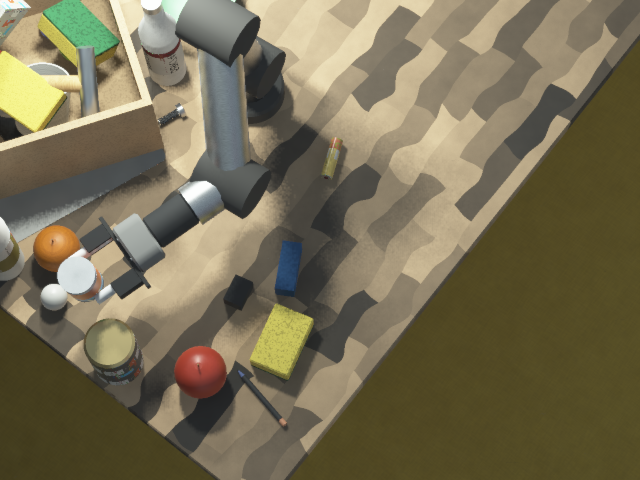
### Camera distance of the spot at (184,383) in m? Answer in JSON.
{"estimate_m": 2.3}

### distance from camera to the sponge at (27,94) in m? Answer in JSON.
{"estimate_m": 2.3}

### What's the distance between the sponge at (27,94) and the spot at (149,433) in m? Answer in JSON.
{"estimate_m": 1.0}

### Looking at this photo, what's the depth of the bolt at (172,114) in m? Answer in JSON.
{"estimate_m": 2.5}

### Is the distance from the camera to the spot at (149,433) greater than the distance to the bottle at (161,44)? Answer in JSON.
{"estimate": true}

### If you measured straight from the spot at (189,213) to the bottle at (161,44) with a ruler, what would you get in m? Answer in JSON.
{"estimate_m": 0.3}

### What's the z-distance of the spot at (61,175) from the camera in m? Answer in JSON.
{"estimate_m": 2.4}

